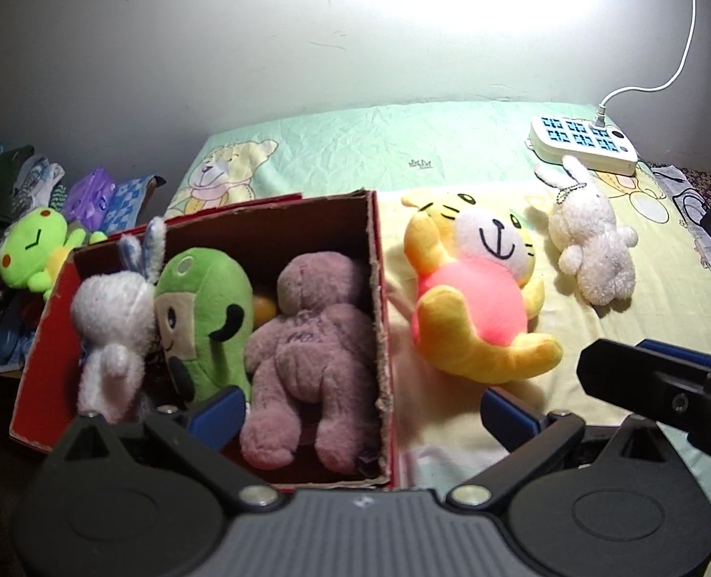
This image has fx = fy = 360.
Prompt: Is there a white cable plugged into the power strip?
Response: Yes, a white cable is plugged into the power strip.

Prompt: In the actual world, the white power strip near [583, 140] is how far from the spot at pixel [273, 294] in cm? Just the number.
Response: 47.6

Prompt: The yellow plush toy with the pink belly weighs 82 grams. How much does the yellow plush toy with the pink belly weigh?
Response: 82 grams

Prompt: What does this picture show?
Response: A robot gripper is in front of a bed with several plush toys, some inside an open red cardboard box and others lying on the sheet beside a white power strip.

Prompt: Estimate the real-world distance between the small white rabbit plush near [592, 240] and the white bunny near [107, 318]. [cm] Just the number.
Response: 41.6

